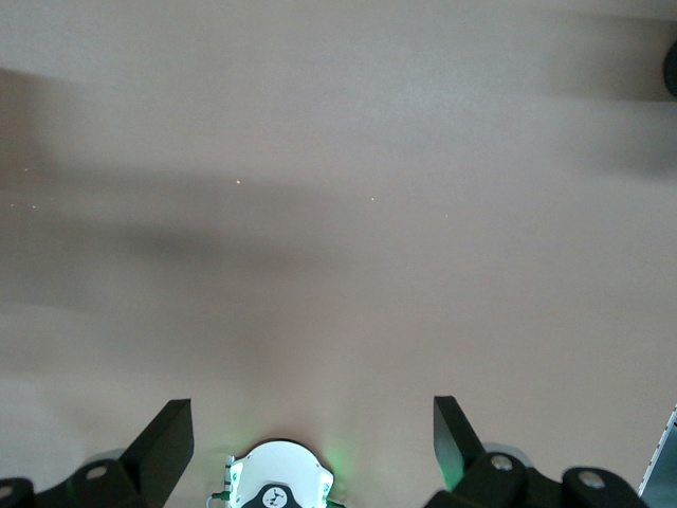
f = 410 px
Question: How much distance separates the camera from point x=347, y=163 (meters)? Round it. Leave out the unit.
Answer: 0.59

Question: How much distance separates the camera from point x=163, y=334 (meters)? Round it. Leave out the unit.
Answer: 0.68

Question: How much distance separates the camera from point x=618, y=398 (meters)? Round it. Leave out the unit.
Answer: 0.70

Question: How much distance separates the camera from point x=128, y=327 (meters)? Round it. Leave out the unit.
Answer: 0.68

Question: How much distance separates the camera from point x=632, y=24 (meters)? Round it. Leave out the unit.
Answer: 0.53

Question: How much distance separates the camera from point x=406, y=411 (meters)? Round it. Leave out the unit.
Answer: 0.72

